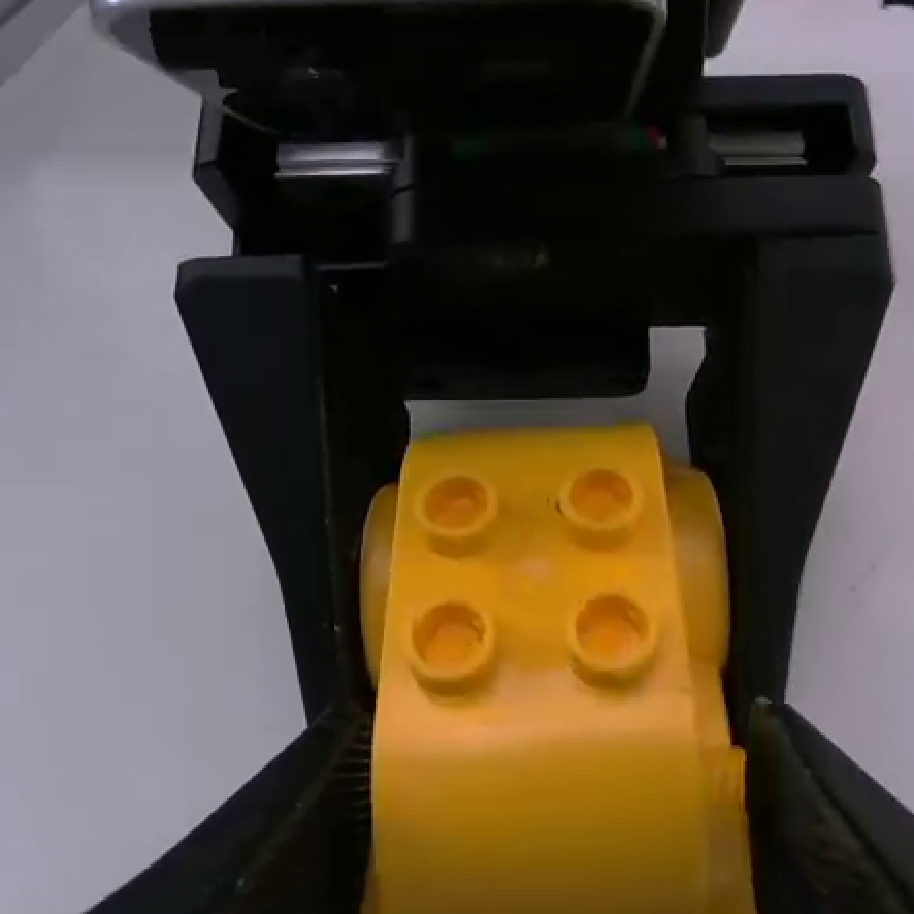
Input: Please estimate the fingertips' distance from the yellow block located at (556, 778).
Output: 1.5 cm
